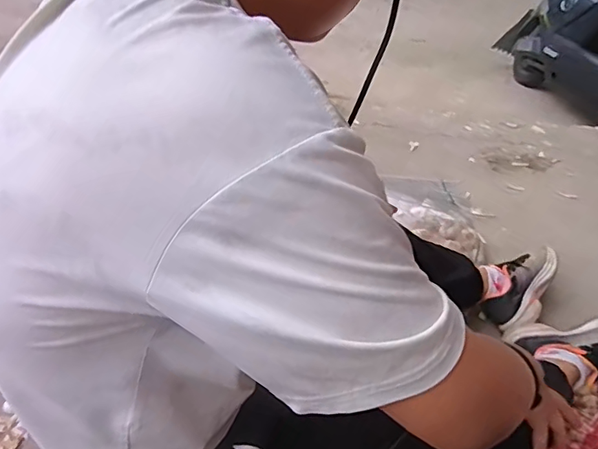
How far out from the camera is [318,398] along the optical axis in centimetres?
32.5

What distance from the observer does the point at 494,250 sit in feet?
4.549

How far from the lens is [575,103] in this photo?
2561 millimetres

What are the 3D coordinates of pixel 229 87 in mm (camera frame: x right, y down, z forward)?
(-39, -76, 258)

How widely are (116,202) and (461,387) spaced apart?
0.841 ft

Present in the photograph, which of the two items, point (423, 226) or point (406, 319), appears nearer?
point (406, 319)

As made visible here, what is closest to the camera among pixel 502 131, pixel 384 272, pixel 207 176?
pixel 207 176

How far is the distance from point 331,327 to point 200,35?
192 millimetres

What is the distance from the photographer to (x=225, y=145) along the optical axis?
0.261 meters

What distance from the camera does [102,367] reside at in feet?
1.275

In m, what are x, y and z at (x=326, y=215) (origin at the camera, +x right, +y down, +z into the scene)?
(0.015, -0.005, 0.274)

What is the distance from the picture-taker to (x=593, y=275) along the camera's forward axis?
132.5 centimetres

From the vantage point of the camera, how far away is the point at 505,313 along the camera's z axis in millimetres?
1121

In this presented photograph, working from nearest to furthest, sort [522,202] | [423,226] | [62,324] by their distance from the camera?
1. [62,324]
2. [423,226]
3. [522,202]

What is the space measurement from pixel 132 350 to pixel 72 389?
0.074m

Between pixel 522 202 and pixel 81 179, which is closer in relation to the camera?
pixel 81 179

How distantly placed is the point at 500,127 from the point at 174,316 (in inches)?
74.47

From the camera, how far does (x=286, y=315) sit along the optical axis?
0.961ft

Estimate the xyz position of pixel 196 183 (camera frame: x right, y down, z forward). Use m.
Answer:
(-0.060, -0.024, 0.271)

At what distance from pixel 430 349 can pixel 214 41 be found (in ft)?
0.758

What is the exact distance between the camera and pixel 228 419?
49.5 cm

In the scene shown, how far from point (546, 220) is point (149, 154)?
1477 mm

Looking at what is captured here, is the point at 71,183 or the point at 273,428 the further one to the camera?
the point at 273,428
